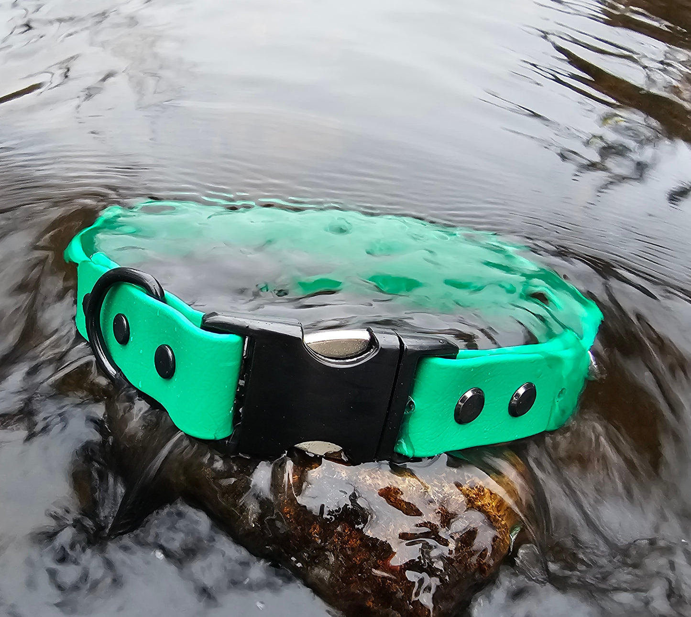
Camera distance of the green dog collar at (334,363)? Answer: That's 9.3 inches.
Distance of the black d-ring at (98,305) relative to the green dog collar at (334,363)? Answer: About 2.9 inches.
I'm wondering how far the spot at pixel (336,422) is from the black plastic buckle at (322,389). Answer: It comes to 0.4 inches.
i need the depth for the spot at pixel (429,349) Answer: That's 9.4 inches.
